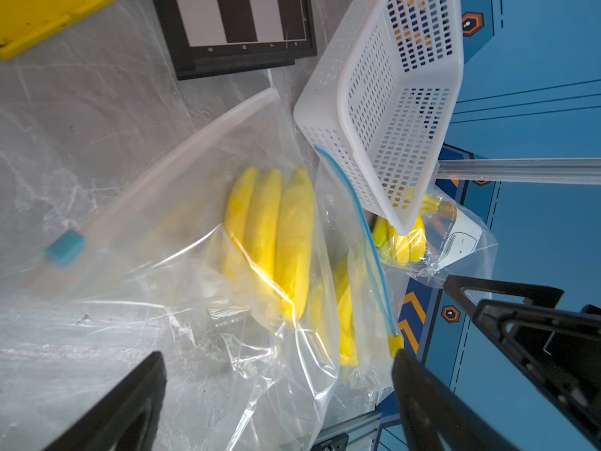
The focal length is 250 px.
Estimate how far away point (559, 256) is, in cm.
61.5
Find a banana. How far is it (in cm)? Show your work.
Location: (295, 229)
Endpoints: (288, 319), (299, 169)
Size in the image = √((299 - 288)² + (319 - 169)²) = 150 px
Actual size ≈ 14.4 cm
Depth = focal length × actual size / size in the image = 250 × 14.4 / 150 = 24.0 cm
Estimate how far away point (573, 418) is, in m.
0.122
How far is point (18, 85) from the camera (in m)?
0.161
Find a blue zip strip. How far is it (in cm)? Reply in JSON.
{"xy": [337, 168], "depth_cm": 33.6}
